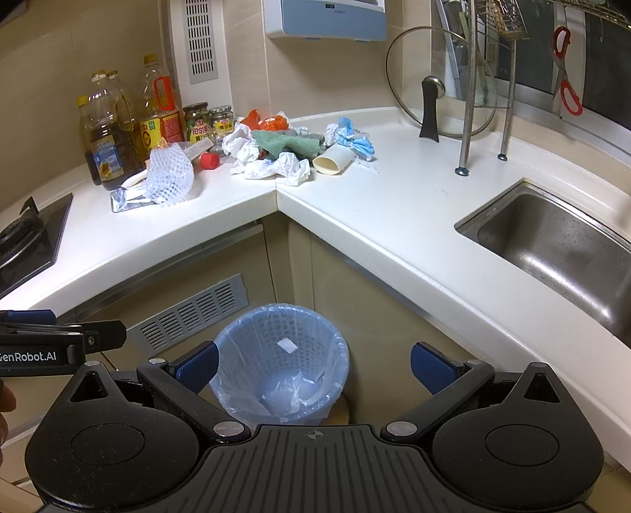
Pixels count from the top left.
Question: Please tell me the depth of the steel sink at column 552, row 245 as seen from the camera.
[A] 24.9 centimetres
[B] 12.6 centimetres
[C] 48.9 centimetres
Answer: [C] 48.9 centimetres

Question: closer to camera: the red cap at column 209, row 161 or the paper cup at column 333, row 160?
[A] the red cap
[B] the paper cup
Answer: [B] the paper cup

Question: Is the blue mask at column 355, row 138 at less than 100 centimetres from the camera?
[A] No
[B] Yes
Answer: [B] Yes

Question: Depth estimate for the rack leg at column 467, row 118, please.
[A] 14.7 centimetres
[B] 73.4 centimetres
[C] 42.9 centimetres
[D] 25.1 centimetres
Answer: [C] 42.9 centimetres

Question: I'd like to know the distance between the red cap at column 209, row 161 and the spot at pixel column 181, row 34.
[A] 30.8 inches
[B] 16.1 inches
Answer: [B] 16.1 inches

